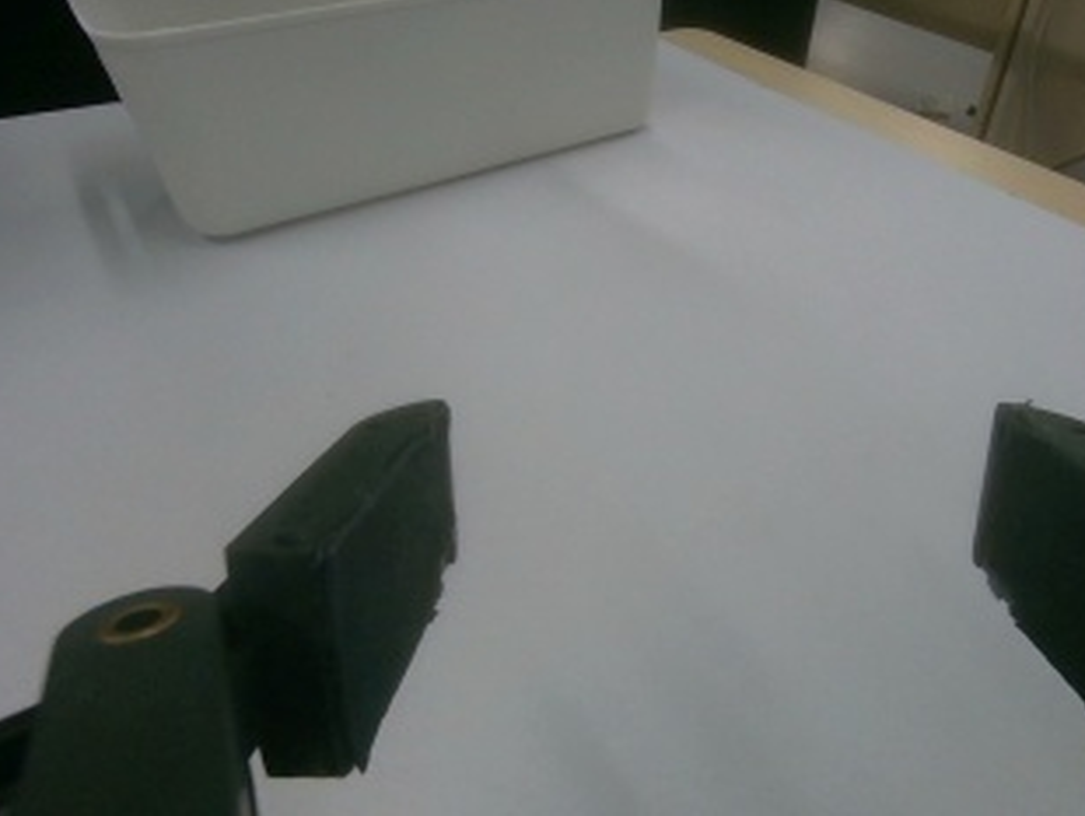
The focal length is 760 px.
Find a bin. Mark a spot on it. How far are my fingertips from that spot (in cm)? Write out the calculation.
Where the fingertips would meet: pixel (706, 439), depth ≈ 11.2 cm
Bin: pixel (379, 82), depth ≈ 34.5 cm
Ahead = object depth - fingertip depth = 34.5 - 11.2 = 23.3 cm
Right of the fingertips ≈ -13.0 cm
Down from the fingertips ≈ -14.9 cm
Straight-line distance = √(ahead² + right² + down²) = √(23.3² + (-13.0)² + (-14.9)²) = 30.6 cm
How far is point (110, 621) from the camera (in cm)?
6.1
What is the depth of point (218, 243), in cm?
35.1
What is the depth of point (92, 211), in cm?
36.8
